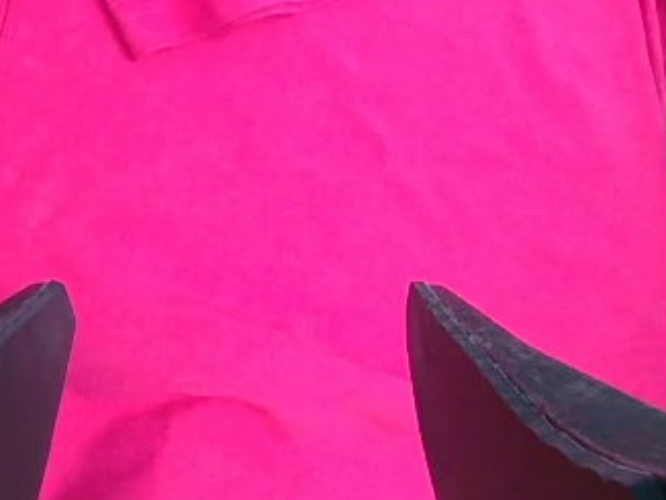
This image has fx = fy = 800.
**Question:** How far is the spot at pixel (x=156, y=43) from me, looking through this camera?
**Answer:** 0.303 meters.

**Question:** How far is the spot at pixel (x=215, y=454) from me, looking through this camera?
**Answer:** 0.324 meters.

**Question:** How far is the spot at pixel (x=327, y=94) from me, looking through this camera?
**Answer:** 0.359 meters.

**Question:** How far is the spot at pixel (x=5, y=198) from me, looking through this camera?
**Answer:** 0.271 meters.

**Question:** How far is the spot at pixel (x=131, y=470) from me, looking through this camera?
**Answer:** 0.303 meters.

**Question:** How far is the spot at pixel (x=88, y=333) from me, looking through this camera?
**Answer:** 0.292 meters.

